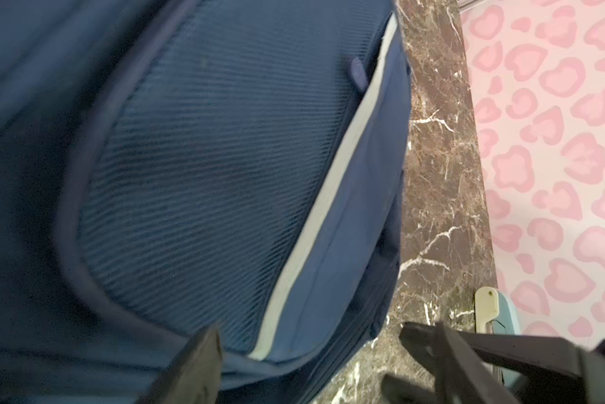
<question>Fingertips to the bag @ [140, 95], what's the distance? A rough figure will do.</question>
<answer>Approximately 8 cm.</answer>
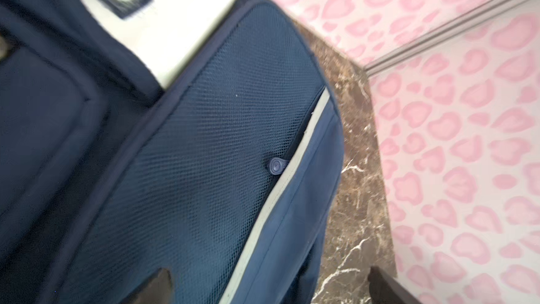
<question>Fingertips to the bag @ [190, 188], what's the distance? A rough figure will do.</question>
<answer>Approximately 6 cm.</answer>
